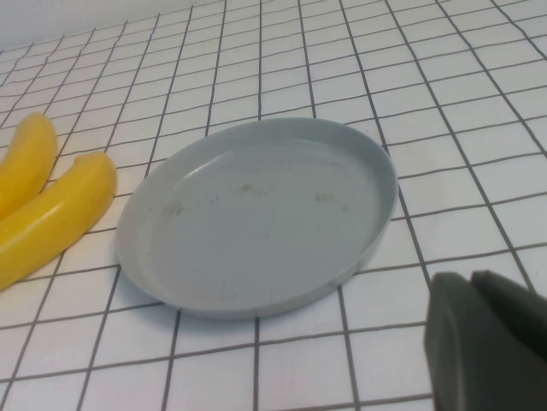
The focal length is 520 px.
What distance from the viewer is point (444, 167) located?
35.8cm

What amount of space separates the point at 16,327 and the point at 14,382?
0.144ft

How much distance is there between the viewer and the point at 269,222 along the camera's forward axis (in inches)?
13.90

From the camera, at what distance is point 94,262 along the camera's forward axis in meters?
0.37

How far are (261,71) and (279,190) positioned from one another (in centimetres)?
20.0

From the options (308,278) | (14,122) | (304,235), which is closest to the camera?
(308,278)

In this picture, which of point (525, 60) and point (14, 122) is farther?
point (14, 122)

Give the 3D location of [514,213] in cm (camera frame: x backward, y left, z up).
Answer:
(-31.3, -14.5, 0.2)

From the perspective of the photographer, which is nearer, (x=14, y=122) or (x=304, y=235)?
(x=304, y=235)

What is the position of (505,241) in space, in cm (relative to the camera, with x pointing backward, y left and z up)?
(-29.9, -13.4, -1.4)

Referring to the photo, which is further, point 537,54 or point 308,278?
point 537,54

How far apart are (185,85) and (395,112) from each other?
0.762 feet

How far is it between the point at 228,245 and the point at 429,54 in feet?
0.90

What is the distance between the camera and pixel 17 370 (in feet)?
1.02

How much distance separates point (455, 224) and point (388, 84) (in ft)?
0.60

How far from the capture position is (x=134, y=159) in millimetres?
457

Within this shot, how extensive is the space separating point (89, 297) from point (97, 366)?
0.06 m

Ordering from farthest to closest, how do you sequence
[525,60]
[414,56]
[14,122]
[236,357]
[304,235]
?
1. [14,122]
2. [414,56]
3. [525,60]
4. [304,235]
5. [236,357]

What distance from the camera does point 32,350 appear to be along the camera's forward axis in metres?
0.32

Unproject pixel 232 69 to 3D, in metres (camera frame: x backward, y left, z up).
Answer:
(-0.546, 0.040, 0.154)

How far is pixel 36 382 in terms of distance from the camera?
0.987 feet

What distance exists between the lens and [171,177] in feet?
1.32

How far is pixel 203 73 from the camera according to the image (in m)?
0.56
